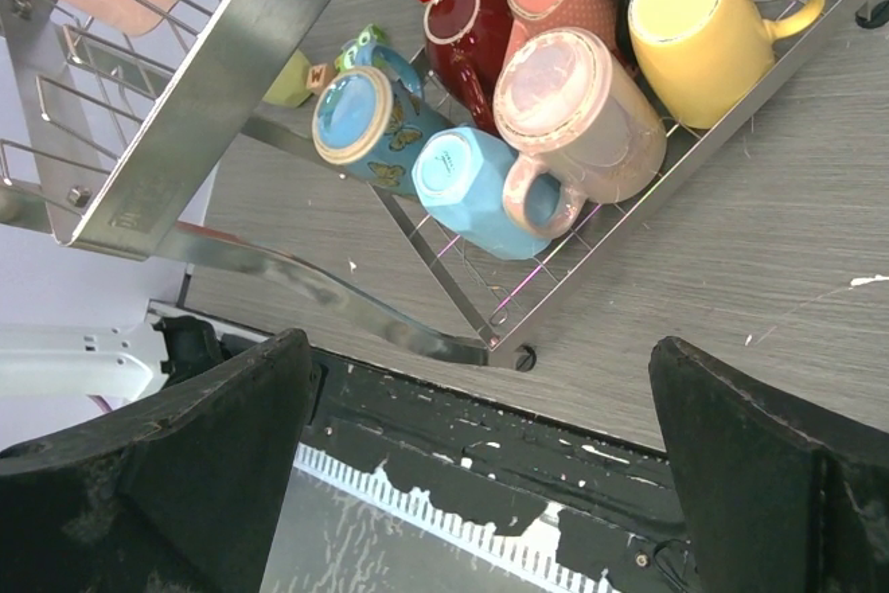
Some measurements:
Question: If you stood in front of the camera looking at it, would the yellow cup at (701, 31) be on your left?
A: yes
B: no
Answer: A

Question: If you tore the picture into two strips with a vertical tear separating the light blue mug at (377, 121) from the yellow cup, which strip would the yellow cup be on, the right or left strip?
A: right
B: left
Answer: A

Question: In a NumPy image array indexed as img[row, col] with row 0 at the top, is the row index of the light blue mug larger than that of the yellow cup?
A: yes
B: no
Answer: A

